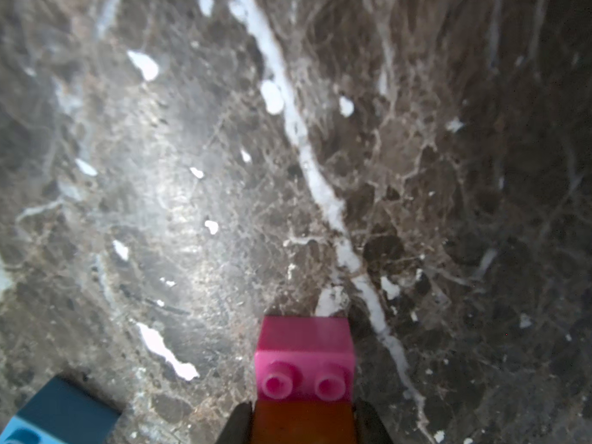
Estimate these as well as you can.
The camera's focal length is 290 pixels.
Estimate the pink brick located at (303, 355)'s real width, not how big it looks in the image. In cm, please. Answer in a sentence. The real-world width of the pink brick located at (303, 355) is close to 3.1 cm.
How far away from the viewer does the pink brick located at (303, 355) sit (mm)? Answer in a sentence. The pink brick located at (303, 355) lies at roughly 88 mm from the camera.
